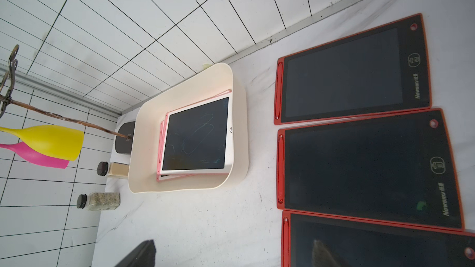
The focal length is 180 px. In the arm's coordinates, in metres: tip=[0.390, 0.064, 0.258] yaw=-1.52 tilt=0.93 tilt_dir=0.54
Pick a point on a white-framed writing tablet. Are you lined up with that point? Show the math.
White-framed writing tablet: pixel (195, 134)
Where the gripper would land if lowered straight down: (311, 226)
Offset right in the picture ≈ -0.262 m
Offset up in the picture ≈ 0.205 m
Picture right, in the arm's axes = (cos(yaw), sin(yaw)) = (cos(-1.52), sin(-1.52)) = (0.051, -0.999)
Picture up, in the arm's axes = (-sin(yaw), cos(yaw)) = (0.999, 0.051)
Move = offset right × picture right + offset up × picture up = -0.262 × (0.051, -0.999) + 0.205 × (0.999, 0.051) = (0.191, 0.272) m
Target = tip + move = (0.390, 0.064) + (0.191, 0.272) = (0.581, 0.336) m
Distance to move = √(0.191² + 0.272²) = 0.332 m
Lined up (within 0.02 m)? 0.332 ≥ 0.02, so no
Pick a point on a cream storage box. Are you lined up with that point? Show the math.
Cream storage box: pixel (239, 129)
Where the gripper would land if lowered straight down: (311, 226)
Offset right in the picture ≈ -0.105 m
Offset up in the picture ≈ 0.165 m
Picture right, in the arm's axes = (cos(yaw), sin(yaw)) = (cos(-1.52), sin(-1.52)) = (0.051, -0.999)
Picture up, in the arm's axes = (-sin(yaw), cos(yaw)) = (0.999, 0.051)
Move = offset right × picture right + offset up × picture up = -0.105 × (0.051, -0.999) + 0.165 × (0.999, 0.051) = (0.159, 0.113) m
Target = tip + move = (0.390, 0.064) + (0.159, 0.113) = (0.549, 0.177) m
Distance to move = √(0.159² + 0.113²) = 0.195 m
Lined up (within 0.02 m)? 0.195 ≥ 0.02, so no
